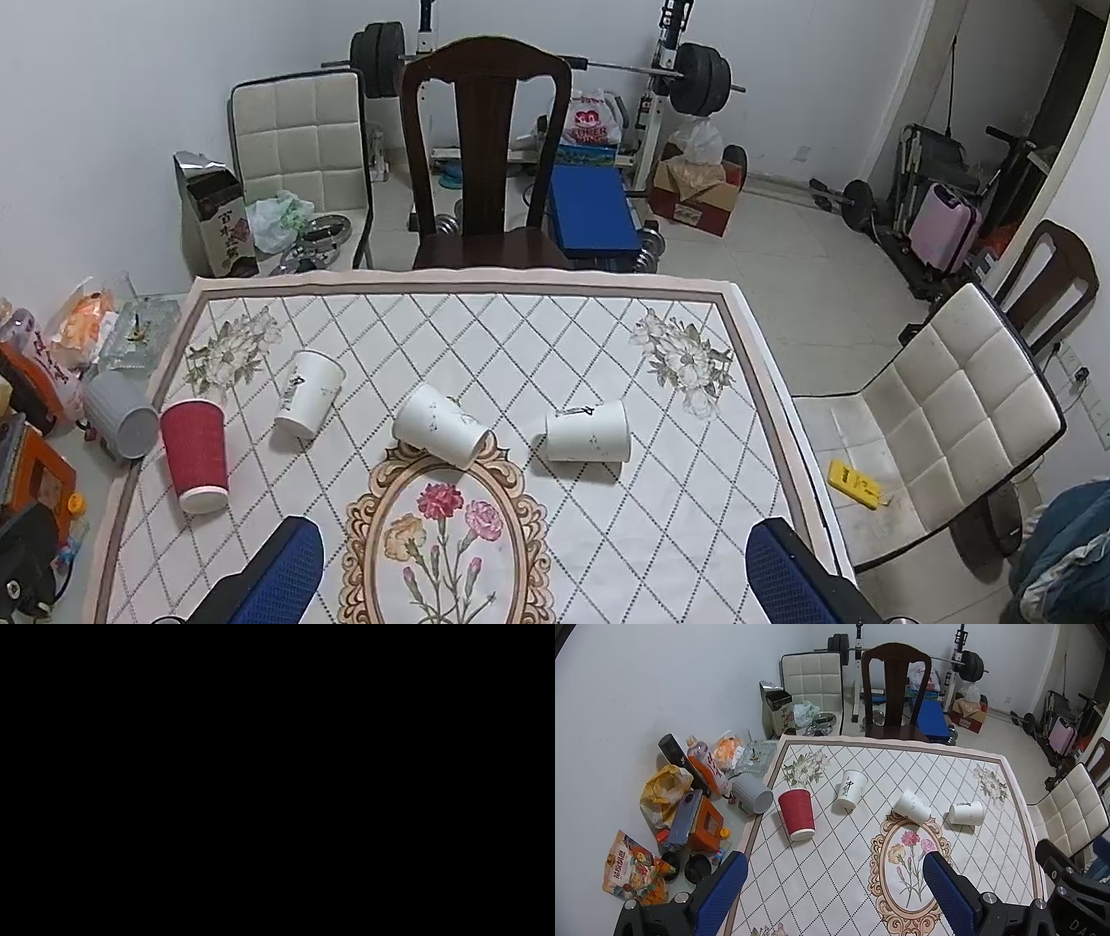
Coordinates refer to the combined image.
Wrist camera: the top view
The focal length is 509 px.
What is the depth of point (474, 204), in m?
1.29
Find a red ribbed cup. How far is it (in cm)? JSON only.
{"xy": [196, 456], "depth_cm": 45.6}
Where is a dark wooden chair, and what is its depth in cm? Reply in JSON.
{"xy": [484, 154], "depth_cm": 120.7}
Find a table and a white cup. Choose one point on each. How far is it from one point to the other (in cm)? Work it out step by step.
Table: pixel (621, 599), depth ~ 47.8 cm
White cup: pixel (442, 426), depth ~ 52.3 cm
Gap in the image plane ~ 25.5 cm
Depth gap = 52.3 - 47.8 = 4.5 cm
Straight-line distance = sqrt(gap in the image plane**2 + depth gap**2) = sqrt(25.5**2 + 4.5**2) = 25.9 cm
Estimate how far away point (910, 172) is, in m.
2.15
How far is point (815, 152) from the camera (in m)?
2.42
